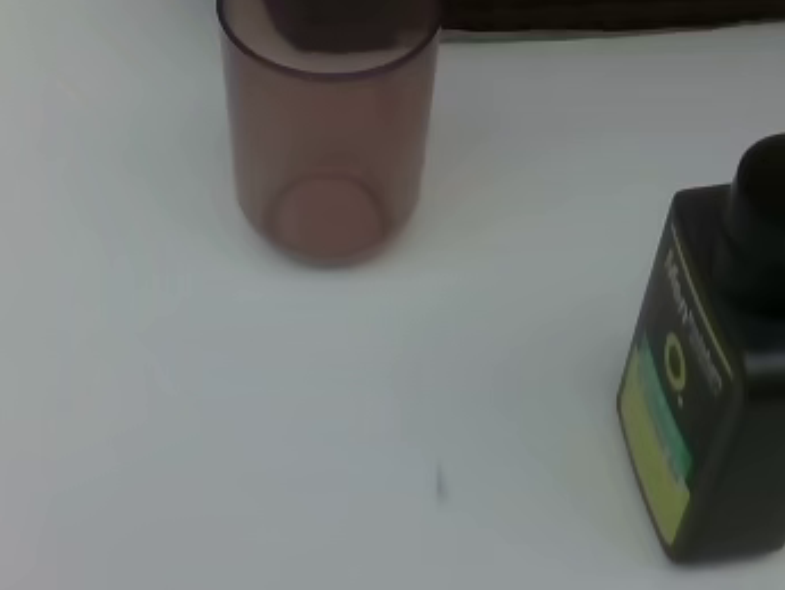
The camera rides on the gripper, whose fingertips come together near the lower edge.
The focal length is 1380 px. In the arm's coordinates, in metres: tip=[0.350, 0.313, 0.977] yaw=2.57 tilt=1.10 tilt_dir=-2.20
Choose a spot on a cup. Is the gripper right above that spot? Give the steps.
Cup: at (328, 94)
Spot straight below the gripper: below the image
Gap right in the image ≈ 0.006 m
Gap up in the image ≈ 0.236 m
Image right, in the arm's axes = (cos(yaw), sin(yaw)) = (cos(2.57), sin(2.57)) = (-0.841, 0.541)
Image up, in the arm's axes = (-sin(yaw), cos(yaw)) = (-0.541, -0.841)
Move = gap right * image right + gap up * image up = 0.006 * (-0.841, 0.541) + 0.236 * (-0.541, -0.841) = (-0.133, -0.195) m
Goal = tip + move = (0.350, 0.313) + (-0.133, -0.195) = (0.217, 0.118) m
Length of the move = sqrt((-0.133)^2 + (-0.195)^2) = 0.236 m
Lined up (within 0.02 m)? 0.236 >= 0.02, so no
